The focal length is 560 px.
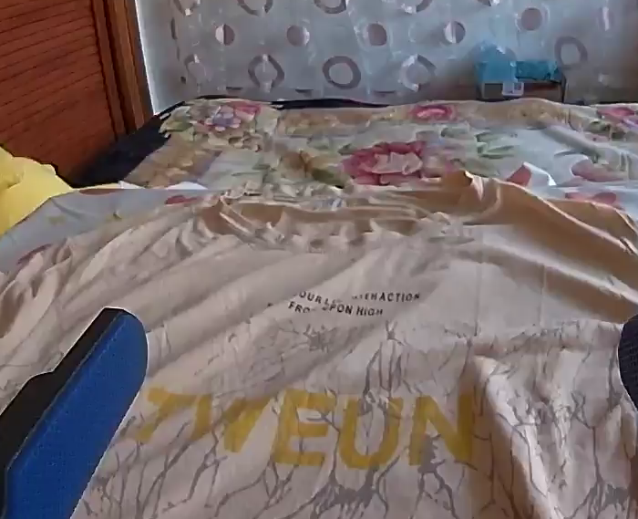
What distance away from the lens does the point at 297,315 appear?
30.3cm

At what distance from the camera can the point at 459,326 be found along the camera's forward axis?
0.275 metres

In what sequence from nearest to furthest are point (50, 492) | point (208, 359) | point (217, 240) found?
point (50, 492) < point (208, 359) < point (217, 240)

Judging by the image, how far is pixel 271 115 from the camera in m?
1.487

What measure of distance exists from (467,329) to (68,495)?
0.724 ft

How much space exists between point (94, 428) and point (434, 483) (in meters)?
0.144

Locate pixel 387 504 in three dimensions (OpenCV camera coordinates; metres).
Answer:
(0.023, 0.091, 0.194)

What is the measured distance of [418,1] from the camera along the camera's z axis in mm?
1933

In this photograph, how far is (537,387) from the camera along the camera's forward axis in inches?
9.04

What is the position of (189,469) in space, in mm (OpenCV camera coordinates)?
(-54, 87, 218)

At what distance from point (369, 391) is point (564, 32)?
6.632 feet

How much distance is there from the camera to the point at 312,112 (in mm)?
1493

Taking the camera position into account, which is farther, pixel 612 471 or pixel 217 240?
pixel 217 240

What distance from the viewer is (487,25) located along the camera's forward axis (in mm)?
1913

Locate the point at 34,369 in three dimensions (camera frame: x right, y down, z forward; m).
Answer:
(-0.155, 0.065, 0.278)

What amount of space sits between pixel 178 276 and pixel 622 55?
203.9 centimetres

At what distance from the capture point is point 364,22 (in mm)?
2025

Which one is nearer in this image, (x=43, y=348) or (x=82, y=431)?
(x=82, y=431)

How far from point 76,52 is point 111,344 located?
4.607ft

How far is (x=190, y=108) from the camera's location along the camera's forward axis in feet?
4.918

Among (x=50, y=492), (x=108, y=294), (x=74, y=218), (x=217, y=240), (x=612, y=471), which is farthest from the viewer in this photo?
(x=74, y=218)

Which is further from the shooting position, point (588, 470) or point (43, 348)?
point (43, 348)

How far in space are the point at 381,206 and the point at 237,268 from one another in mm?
115
